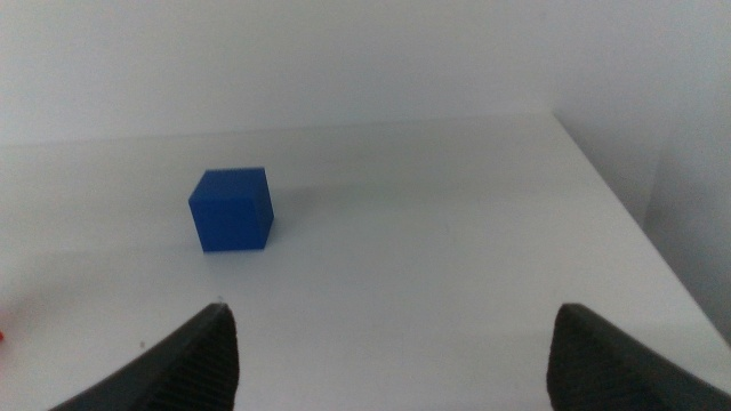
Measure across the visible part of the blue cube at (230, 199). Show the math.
Physical span ≈ 6.9 cm
Edges: (229, 169), (233, 250)
Span in pixels = sqrt((233 - 229)^2 + (250 - 169)^2) = 81 px
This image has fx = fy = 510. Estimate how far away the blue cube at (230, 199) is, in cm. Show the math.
Depth = focal length * physical span / span in pixels = 510 * 6.9 / 81 = 43.4 cm
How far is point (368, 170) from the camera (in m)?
0.539
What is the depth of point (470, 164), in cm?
53.4
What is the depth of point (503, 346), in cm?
32.2
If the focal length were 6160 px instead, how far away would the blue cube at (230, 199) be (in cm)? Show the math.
Depth = focal length * physical span / span in pixels = 6160 * 6.9 / 81 = 524.7 cm
